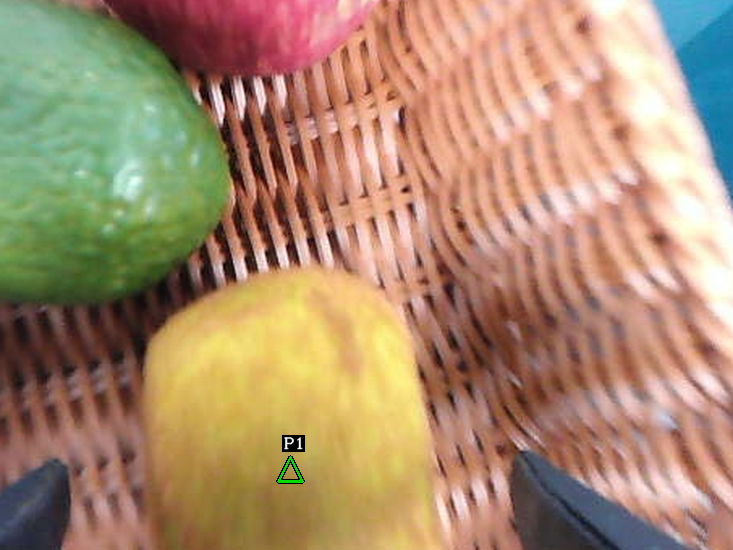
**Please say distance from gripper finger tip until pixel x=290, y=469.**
0.1 inches.

